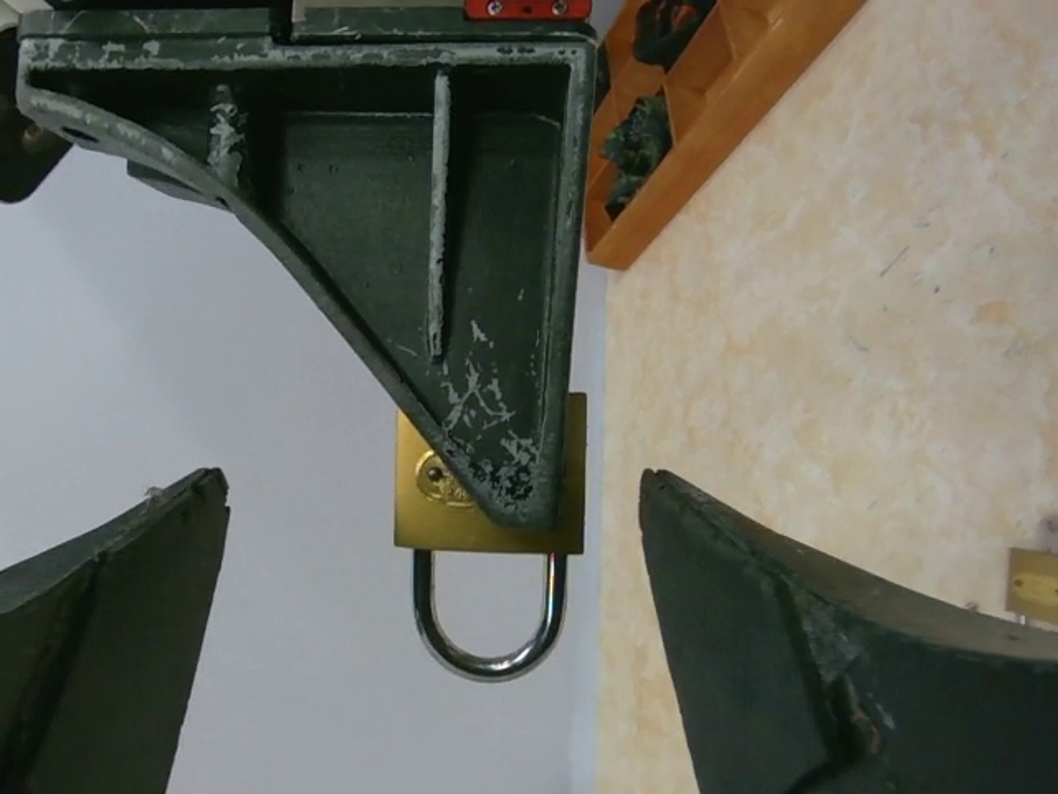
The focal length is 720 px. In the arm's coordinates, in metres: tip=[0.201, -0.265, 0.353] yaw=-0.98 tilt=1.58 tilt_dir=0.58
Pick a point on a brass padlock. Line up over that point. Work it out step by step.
Brass padlock: at (1055, 579)
Spot straight below the gripper: right of the image
Error right in the image ≈ -0.091 m
Error up in the image ≈ 0.067 m
Image right, in the arm's axes = (cos(yaw), sin(yaw)) = (cos(-0.98), sin(-0.98)) = (0.557, -0.830)
Image up, in the arm's axes = (-sin(yaw), cos(yaw)) = (0.830, 0.557)
Move = error right · image right + error up · image up = -0.091 · (0.557, -0.830) + 0.067 · (0.830, 0.557) = (0.005, 0.113) m
New position = tip + move = (0.201, -0.265) + (0.005, 0.113) = (0.206, -0.152) m
Length of the move = √(0.005² + 0.113²) = 0.113 m
Already lined up (within 0.02 m)? 0.113 ≥ 0.02, so no
